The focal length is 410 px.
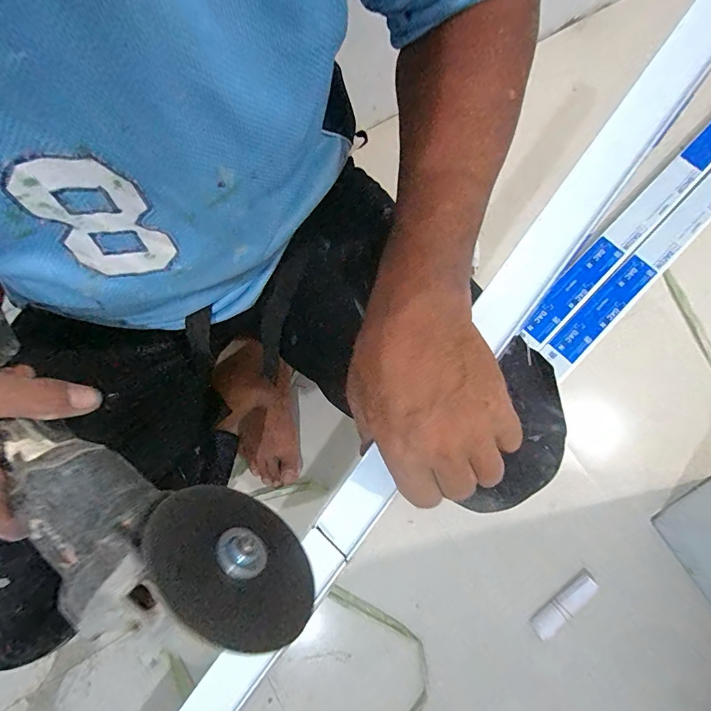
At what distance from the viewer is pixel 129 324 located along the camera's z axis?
0.375 metres

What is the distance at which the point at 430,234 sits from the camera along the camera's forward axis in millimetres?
248

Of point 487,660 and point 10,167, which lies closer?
point 10,167

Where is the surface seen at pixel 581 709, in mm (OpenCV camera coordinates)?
(334, 524, 611)

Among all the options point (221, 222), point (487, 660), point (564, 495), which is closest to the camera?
point (221, 222)

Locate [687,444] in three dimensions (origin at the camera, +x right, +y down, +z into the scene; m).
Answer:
(0.561, 0.150, 0.698)

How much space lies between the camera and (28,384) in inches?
9.92

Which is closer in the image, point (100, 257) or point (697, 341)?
point (100, 257)

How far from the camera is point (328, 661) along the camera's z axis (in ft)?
2.067

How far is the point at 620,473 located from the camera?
2.316 feet

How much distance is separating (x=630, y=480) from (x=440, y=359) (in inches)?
25.42

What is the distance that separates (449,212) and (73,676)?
84.0 cm

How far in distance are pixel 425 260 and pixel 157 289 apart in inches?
7.16

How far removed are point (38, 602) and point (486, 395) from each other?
0.379 meters

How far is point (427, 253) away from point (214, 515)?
0.199 meters

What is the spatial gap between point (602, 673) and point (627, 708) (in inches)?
2.05

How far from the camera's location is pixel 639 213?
785 millimetres

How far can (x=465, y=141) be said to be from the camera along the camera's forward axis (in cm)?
24.9

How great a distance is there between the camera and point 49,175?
0.625 ft

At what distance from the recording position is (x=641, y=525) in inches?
26.53

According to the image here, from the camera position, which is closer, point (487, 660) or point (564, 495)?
point (487, 660)

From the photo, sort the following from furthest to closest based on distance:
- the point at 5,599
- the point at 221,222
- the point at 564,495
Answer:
the point at 564,495 → the point at 5,599 → the point at 221,222

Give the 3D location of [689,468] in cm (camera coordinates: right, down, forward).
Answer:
(55.2, 18.7, 68.4)
